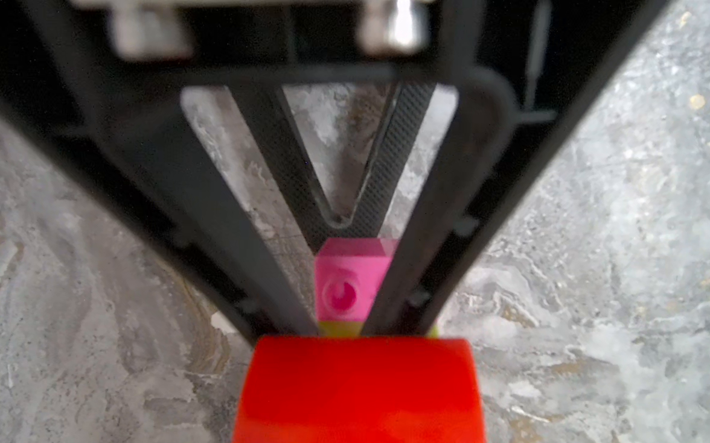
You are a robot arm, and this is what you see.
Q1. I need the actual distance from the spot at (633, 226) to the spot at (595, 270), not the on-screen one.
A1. About 0.018 m.

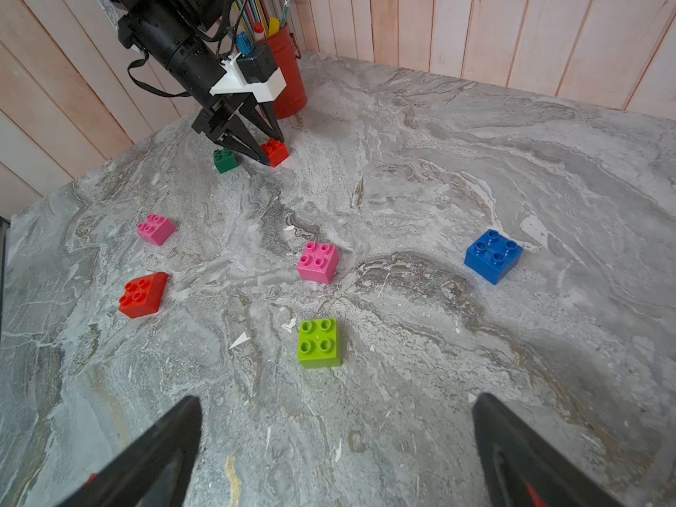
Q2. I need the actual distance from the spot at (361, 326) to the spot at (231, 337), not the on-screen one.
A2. About 0.127 m.

